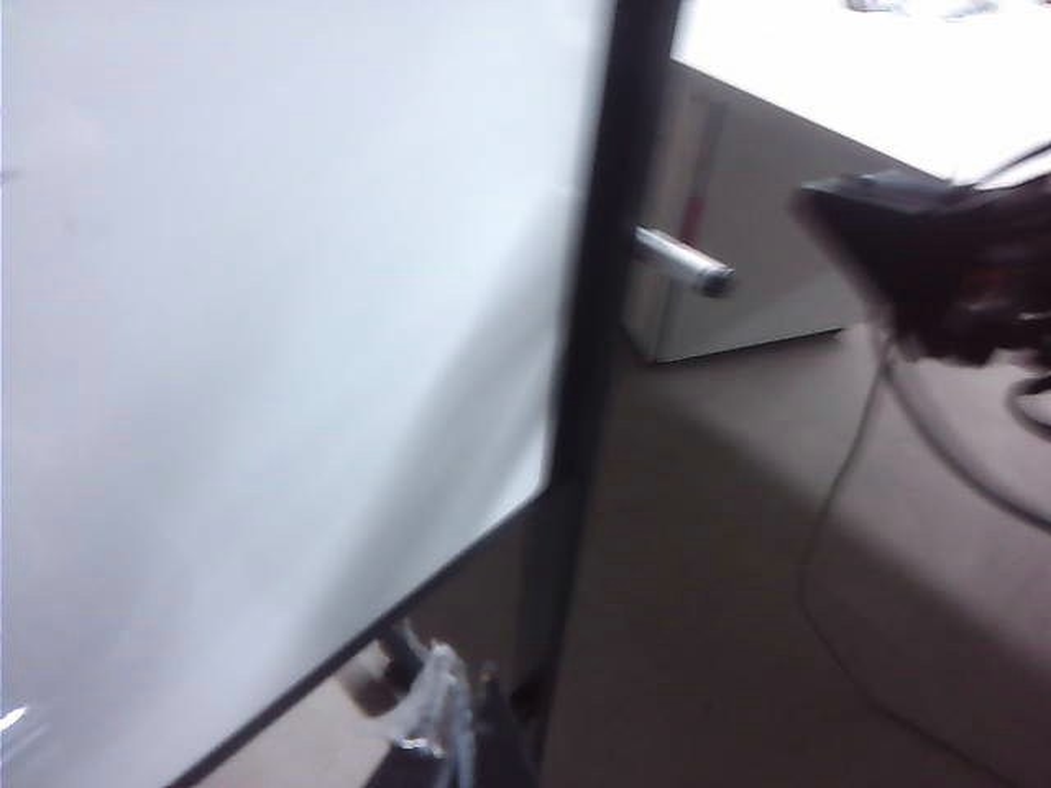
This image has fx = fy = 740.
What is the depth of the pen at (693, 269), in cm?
36.7
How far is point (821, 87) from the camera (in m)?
0.797
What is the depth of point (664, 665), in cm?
111.8
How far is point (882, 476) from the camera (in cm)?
141.0
